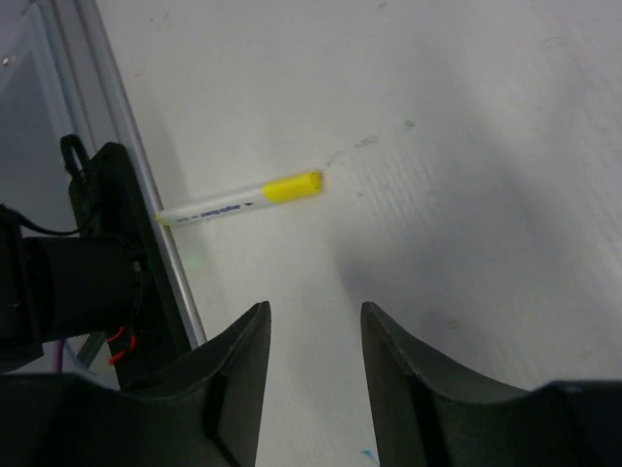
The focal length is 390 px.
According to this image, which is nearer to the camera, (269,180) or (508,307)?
(508,307)

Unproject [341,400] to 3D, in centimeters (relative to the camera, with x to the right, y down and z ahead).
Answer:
(1.5, 8.5, 19.3)

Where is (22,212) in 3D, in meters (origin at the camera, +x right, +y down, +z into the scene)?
(-0.285, -0.021, 0.382)

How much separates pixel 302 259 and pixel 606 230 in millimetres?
134

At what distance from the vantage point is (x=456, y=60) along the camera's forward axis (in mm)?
167

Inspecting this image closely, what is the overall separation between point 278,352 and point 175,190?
0.426 ft

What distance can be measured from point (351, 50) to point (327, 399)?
0.179 meters

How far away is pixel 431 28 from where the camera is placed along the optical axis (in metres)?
0.173

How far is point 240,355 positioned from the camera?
0.100 meters

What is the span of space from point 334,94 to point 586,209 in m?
0.125

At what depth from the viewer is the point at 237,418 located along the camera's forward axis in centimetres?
9.7

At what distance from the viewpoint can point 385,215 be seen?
0.183 metres

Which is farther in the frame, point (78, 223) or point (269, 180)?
point (78, 223)

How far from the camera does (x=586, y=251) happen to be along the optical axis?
0.141 meters

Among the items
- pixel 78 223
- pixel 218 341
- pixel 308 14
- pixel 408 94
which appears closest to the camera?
pixel 218 341

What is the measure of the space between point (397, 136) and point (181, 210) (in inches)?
5.78

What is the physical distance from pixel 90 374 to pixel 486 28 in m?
0.360

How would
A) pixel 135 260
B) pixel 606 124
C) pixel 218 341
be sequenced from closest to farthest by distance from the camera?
pixel 218 341 → pixel 606 124 → pixel 135 260

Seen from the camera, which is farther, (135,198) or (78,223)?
(78,223)

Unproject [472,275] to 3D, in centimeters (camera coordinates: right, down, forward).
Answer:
(6.9, 1.8, 16.2)

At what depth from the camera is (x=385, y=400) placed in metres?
0.106

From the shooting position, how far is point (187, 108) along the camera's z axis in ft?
0.843

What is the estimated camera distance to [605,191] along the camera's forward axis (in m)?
0.138
